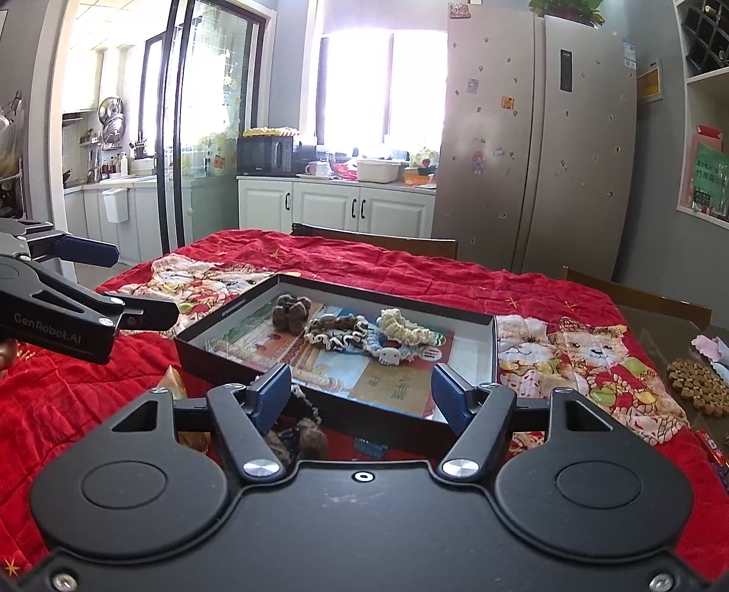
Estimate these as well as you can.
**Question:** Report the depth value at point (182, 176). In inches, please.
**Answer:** 71.4 inches

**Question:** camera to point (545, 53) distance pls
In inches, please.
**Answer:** 40.8 inches

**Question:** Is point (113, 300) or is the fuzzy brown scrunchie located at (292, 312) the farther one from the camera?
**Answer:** the fuzzy brown scrunchie located at (292, 312)

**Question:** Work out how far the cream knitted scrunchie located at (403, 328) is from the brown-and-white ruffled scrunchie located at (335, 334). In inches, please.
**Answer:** 3.5 inches

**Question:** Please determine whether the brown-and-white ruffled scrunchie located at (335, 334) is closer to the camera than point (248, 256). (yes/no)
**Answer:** yes

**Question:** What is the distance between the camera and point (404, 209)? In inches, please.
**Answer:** 73.2 inches

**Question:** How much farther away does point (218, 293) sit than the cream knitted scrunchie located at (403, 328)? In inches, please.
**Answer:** 5.3 inches

